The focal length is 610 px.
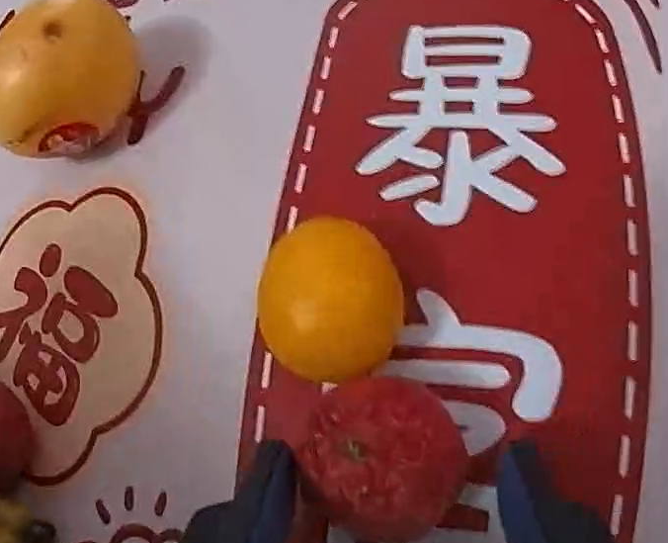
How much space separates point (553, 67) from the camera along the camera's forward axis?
6.32 inches

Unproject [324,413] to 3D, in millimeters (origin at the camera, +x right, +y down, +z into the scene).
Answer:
(-2, 27, 112)

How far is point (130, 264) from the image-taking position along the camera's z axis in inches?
6.65

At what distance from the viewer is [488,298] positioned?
0.140m

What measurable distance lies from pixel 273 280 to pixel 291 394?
0.103 ft

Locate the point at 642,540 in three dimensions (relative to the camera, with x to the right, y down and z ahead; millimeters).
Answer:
(66, 59, 109)

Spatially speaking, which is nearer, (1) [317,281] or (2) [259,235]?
(1) [317,281]

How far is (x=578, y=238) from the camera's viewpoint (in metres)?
0.139

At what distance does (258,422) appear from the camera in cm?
14.2

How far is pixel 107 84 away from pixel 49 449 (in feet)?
0.348

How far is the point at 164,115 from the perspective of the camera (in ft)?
0.619

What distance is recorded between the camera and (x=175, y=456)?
14.4 centimetres

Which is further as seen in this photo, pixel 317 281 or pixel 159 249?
pixel 159 249

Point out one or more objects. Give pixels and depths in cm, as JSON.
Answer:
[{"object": "large yellow fruit", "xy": [58, 91], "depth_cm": 15.5}, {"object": "bright red apple", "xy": [382, 458], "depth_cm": 10.4}, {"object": "orange", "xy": [329, 298], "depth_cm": 12.0}]

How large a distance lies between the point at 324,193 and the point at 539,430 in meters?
0.082

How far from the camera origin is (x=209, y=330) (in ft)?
0.507

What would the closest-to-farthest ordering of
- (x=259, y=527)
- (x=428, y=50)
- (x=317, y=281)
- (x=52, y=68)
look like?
(x=259, y=527) < (x=317, y=281) < (x=52, y=68) < (x=428, y=50)

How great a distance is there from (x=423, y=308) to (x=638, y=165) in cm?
6.9
